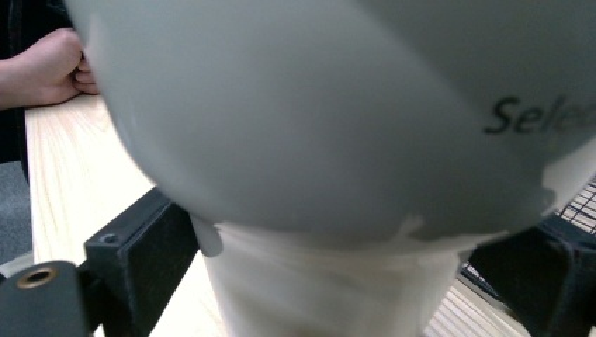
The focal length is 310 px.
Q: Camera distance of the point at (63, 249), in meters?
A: Roughly 0.21 meters
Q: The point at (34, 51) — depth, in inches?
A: Roughly 13 inches
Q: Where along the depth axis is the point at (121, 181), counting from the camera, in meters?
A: Roughly 0.27 meters
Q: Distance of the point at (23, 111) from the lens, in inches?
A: Roughly 15 inches
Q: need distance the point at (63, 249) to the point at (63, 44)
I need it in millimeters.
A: Roughly 265 millimeters
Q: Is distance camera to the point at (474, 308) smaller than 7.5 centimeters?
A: No
